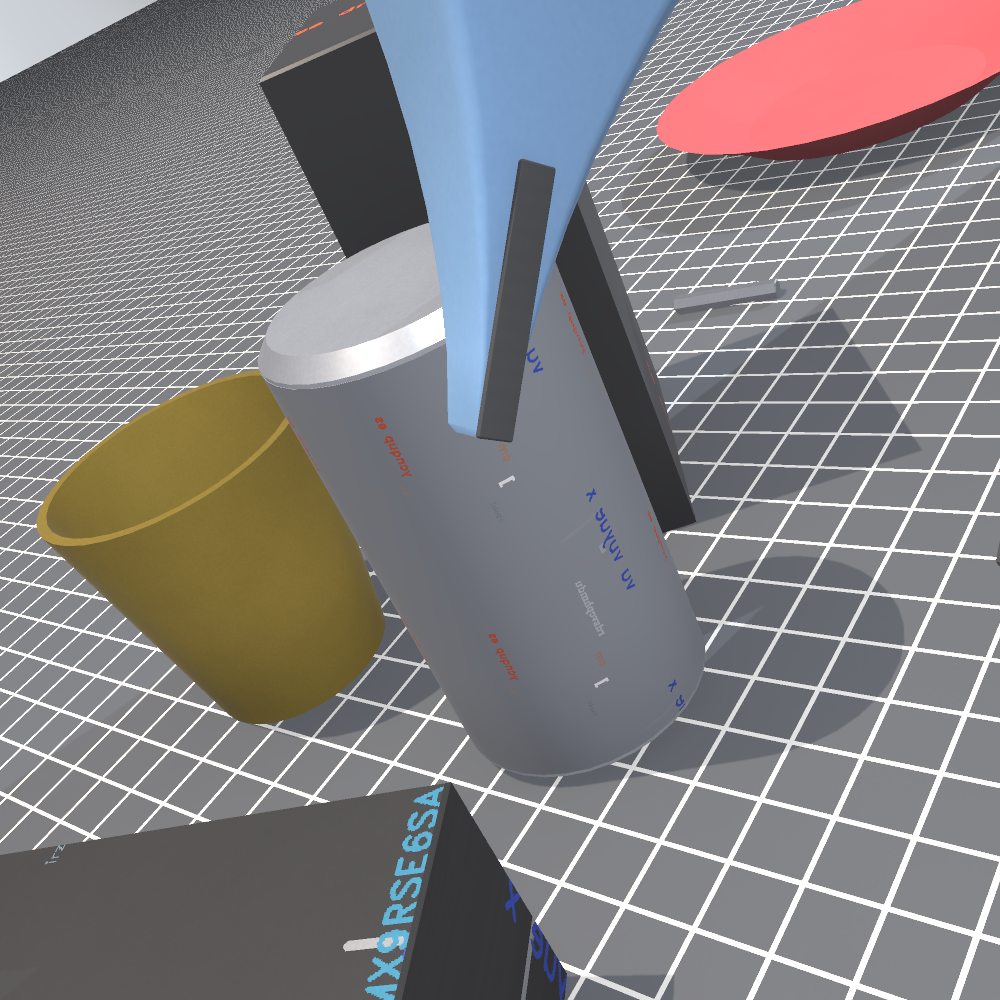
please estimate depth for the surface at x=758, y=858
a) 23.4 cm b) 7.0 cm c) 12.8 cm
a

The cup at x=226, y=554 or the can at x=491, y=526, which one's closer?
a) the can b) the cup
a

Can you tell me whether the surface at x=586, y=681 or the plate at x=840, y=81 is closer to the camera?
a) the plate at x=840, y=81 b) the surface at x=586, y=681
b

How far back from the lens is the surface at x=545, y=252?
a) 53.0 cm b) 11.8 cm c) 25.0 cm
b

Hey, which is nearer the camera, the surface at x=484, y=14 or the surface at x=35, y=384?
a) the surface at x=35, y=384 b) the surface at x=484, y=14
b

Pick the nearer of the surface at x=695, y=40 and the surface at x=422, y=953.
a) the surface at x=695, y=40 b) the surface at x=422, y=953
b

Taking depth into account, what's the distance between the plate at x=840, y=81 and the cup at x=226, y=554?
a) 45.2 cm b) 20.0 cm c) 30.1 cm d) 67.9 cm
a

